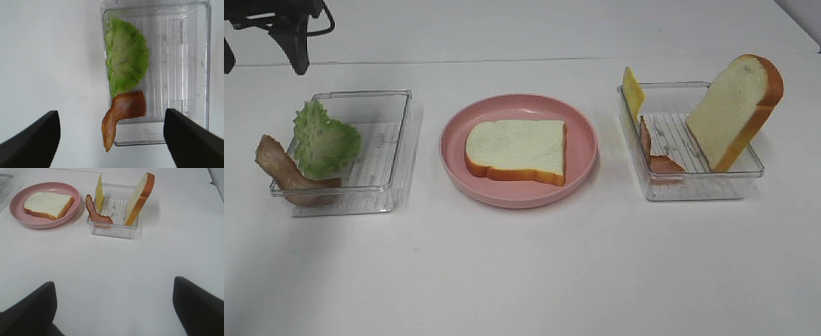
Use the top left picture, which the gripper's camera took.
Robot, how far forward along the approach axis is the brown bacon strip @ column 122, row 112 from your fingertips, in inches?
About 5.5 in.
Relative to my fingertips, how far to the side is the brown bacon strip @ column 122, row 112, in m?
0.021 m right, more or less.
